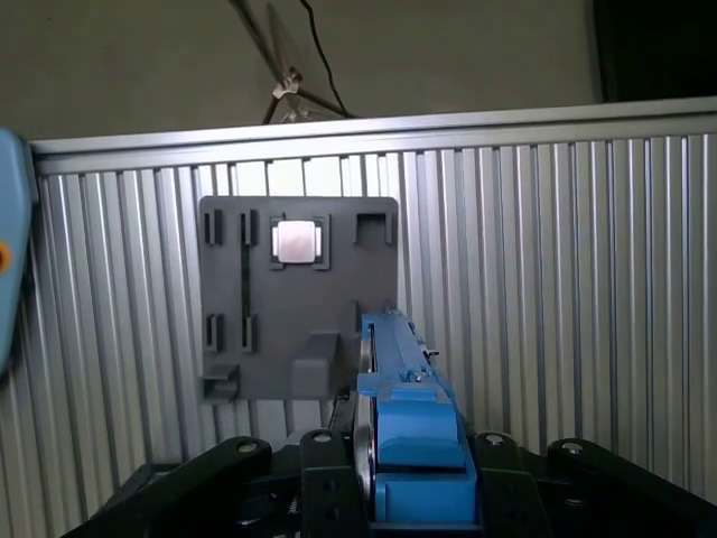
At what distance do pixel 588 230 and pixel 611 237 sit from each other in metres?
0.025

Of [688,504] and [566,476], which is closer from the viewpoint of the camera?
[688,504]

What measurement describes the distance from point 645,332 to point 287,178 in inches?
16.42

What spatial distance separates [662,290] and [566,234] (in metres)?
0.122

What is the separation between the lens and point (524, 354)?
47.4 cm

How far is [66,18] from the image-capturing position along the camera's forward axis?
1.243 meters

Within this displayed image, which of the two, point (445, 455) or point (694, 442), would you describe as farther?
point (694, 442)

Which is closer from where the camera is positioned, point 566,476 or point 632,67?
point 566,476

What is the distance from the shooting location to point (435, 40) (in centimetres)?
122.9

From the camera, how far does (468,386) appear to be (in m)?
0.476

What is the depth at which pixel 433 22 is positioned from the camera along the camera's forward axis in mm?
1226

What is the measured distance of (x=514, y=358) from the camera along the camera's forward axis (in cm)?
47.4

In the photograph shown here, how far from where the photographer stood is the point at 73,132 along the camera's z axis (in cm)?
126.1

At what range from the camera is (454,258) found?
46.7 centimetres

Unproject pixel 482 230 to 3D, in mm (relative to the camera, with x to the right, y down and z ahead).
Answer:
(132, -48, 469)

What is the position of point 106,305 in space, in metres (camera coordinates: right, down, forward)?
(-0.268, 0.032, 0.470)

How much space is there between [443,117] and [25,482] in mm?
597
